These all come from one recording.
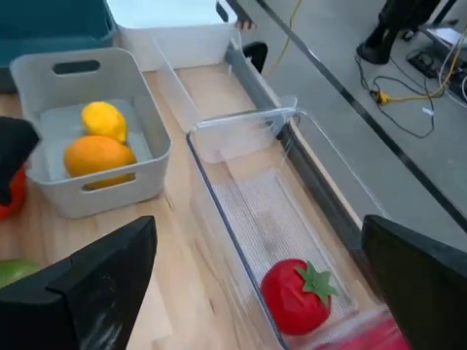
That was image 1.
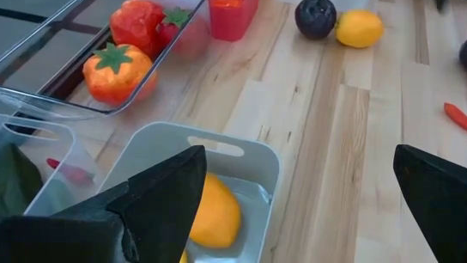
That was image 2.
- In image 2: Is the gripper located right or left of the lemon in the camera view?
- Left.
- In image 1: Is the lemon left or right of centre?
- Left.
